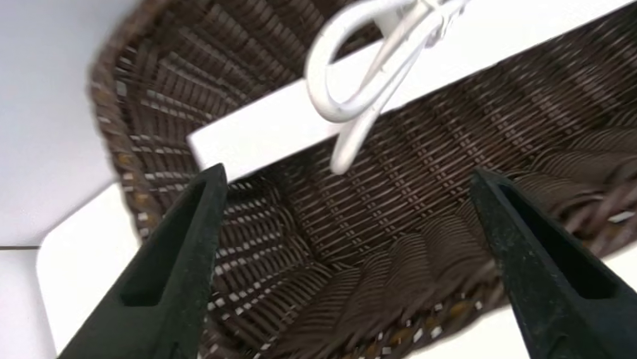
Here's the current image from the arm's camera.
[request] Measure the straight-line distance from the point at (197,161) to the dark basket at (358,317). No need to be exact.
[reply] 113 mm
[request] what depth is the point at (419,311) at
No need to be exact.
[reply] 139 mm
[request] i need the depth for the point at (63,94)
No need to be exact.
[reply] 241 mm
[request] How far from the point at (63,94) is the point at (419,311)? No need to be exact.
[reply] 233 mm
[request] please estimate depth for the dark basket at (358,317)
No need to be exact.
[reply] 158 mm
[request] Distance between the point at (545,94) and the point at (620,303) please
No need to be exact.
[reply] 177 mm
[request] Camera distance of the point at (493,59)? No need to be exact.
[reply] 174 mm
